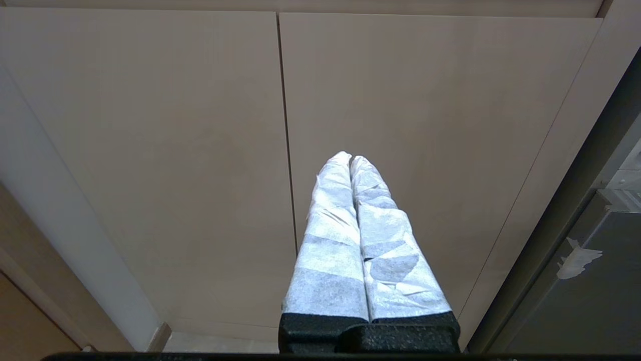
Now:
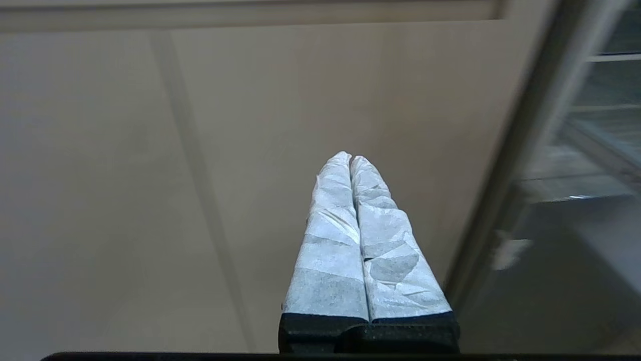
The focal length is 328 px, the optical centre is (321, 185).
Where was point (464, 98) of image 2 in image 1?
[550, 98]
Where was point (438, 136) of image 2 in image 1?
[516, 134]
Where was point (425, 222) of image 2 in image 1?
[491, 221]
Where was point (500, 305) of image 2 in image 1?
[561, 317]
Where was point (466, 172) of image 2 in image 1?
[542, 173]
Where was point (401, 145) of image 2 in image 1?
[478, 139]
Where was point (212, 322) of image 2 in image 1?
[271, 289]
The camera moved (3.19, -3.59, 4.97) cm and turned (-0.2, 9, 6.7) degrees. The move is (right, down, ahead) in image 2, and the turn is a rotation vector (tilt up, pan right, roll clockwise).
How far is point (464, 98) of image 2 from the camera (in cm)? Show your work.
In image 1: (550, 98)
Lens distortion: small
Corrected for the turn = (550, 98) rotated by (0.2, -9, -6.7) degrees = (470, 83)
Disparity in y = 83 - 98 = -15 px
Pixels from centre = 83 - 185 = -102 px
Depth = (focal length * move down - pixels from centre * move ahead) / disparity = (328 * (-3.59) - (-102) * 4.97) / (-15) = (-1177.52 - (-506.94)) / (-15) = -670.58 / (-15) = 44.7 cm
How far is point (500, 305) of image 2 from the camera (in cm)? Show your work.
In image 1: (561, 317)
Lens distortion: small
Corrected for the turn = (561, 317) rotated by (0.2, -9, -6.7) degrees = (501, 280)
Disparity in y = 280 - 305 = -25 px
Pixels from centre = 280 - 185 = 95 px
Depth = (focal length * move down - pixels from centre * move ahead) / disparity = (328 * (-3.59) - 95 * 4.97) / (-25) = (-1177.52 - 472.15) / (-25) = -1649.67 / (-25) = 66.0 cm
